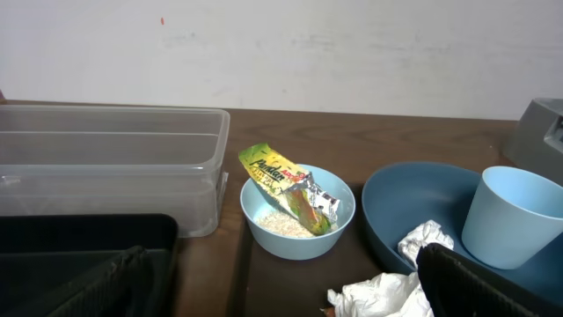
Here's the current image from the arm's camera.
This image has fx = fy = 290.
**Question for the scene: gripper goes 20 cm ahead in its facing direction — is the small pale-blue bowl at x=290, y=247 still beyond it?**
no

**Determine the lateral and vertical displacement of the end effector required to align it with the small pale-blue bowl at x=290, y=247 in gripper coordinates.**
0.7 cm to the right, 11.6 cm down

